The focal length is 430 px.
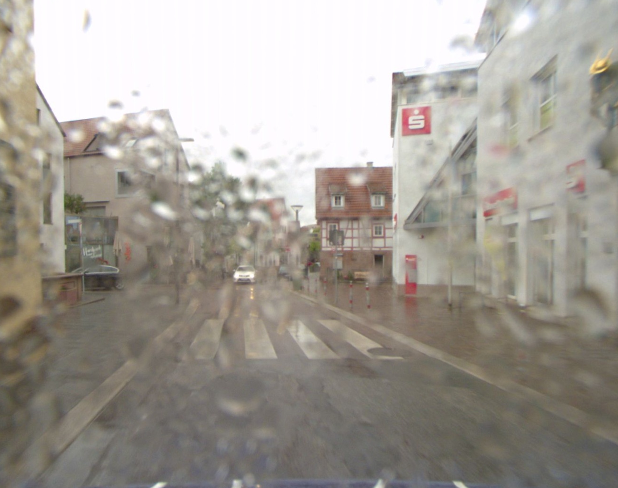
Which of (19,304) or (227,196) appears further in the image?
(227,196)

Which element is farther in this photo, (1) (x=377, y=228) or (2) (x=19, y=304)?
(1) (x=377, y=228)

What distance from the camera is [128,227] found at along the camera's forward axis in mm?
35084

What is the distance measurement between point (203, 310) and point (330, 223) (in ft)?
83.4

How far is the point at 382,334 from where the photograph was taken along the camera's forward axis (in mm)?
10539

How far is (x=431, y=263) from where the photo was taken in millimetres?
20403

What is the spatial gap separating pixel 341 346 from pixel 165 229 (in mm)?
33480

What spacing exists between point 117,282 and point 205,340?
16.4 meters

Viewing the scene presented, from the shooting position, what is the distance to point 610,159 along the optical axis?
28.4ft

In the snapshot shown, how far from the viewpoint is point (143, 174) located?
37041 millimetres

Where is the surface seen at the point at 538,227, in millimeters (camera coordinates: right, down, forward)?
(5843, -406, 12492)

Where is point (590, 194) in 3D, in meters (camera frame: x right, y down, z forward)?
(5.55, -0.98, 9.88)

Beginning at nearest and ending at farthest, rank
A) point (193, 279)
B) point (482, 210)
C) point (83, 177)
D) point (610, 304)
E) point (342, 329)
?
point (610, 304) < point (342, 329) < point (482, 210) < point (193, 279) < point (83, 177)

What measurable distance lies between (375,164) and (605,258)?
34.8m

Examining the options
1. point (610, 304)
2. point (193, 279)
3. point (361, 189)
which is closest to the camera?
point (610, 304)

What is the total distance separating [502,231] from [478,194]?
9.50 ft

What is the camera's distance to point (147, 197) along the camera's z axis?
35.8 meters

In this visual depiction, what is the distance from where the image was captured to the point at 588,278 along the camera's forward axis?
412 inches

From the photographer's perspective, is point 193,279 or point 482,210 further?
point 193,279

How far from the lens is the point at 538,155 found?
12357mm

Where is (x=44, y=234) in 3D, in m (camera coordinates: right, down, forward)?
(-19.09, -0.73, 28.12)

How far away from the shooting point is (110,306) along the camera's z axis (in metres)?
14.1

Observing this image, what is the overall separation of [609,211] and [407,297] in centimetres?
1176
